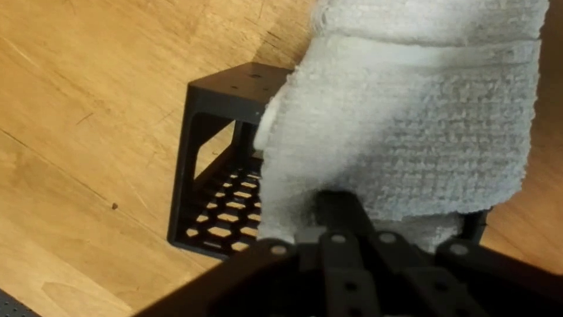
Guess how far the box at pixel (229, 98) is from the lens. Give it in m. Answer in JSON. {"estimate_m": 0.178}
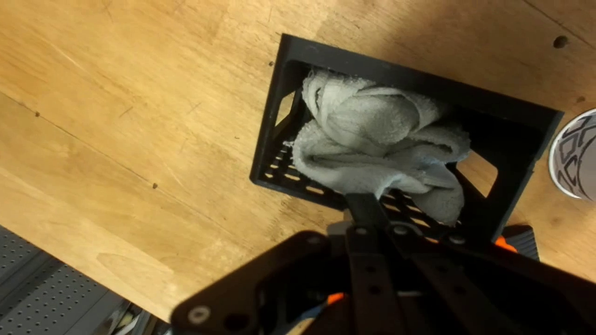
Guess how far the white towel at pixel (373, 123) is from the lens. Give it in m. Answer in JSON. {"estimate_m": 0.197}
